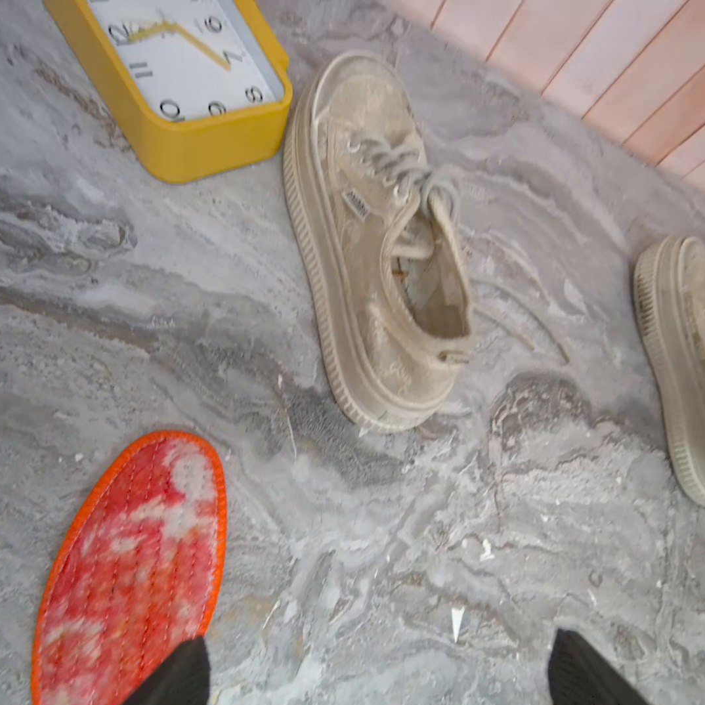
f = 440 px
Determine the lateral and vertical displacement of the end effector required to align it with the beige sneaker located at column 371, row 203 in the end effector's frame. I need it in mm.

You'd move 4 mm left and 70 mm up.

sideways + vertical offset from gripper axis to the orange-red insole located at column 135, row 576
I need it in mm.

Go 117 mm left and 77 mm down.

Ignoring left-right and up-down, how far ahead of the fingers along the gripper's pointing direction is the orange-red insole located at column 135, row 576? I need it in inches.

About 3.6 in along the axis.

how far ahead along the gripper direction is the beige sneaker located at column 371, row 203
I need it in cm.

That'd be 20.5 cm.

